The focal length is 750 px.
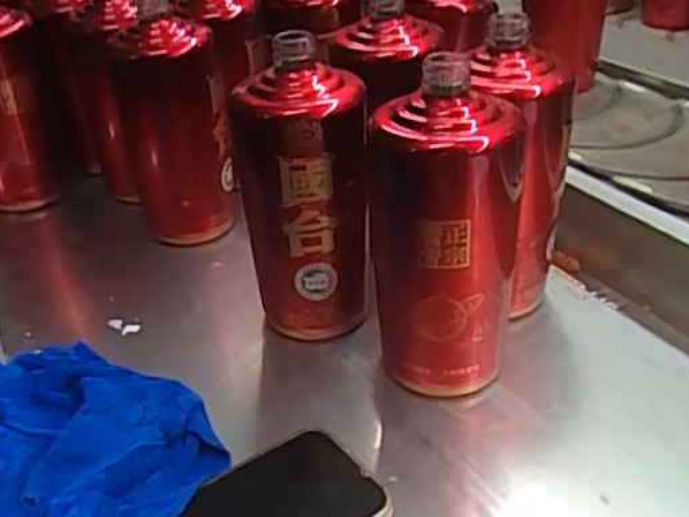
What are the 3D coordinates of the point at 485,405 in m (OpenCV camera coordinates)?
(0.086, 0.090, 0.461)

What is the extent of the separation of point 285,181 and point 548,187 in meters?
0.161

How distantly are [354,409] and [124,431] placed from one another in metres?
0.136

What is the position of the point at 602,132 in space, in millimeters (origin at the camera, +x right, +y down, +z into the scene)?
(225, -110, 659)

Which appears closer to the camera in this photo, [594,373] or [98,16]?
[594,373]

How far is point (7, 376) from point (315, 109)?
0.265 m

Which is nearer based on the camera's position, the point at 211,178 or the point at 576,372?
the point at 576,372

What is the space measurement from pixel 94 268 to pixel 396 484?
0.340 meters

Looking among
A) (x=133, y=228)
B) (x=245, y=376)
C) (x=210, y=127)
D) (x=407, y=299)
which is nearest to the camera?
(x=407, y=299)

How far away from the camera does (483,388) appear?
46.8cm

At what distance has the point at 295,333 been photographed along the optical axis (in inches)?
20.36

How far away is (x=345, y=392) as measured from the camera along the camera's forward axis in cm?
47.3

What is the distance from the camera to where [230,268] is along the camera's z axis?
1.958ft

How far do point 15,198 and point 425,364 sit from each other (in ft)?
1.438

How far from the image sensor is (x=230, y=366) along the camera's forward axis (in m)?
0.501

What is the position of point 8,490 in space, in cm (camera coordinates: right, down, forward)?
(-18.0, 12.4, 40.1)

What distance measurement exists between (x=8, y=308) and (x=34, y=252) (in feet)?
0.308

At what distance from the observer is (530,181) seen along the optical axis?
451 mm

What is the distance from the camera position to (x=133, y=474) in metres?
0.408

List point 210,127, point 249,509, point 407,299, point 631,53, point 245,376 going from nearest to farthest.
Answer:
point 249,509, point 407,299, point 245,376, point 210,127, point 631,53

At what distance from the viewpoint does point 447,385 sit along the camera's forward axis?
0.453 metres

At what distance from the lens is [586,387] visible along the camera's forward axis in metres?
0.459
